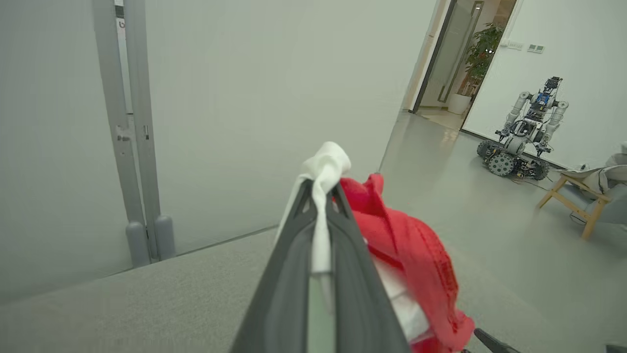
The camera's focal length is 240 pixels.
Between the glossy floor at [489, 220] and the potted plant at [480, 54], the more distant from the lens is the potted plant.
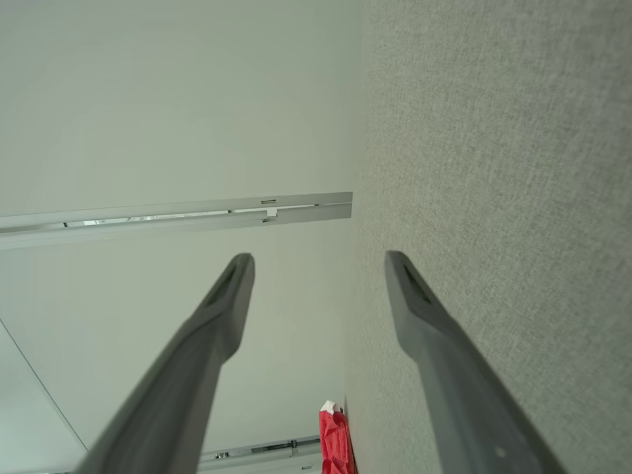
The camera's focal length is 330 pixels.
Between the point at [575, 342] and the garment at [334, 435], the more distant from the lens is the garment at [334, 435].
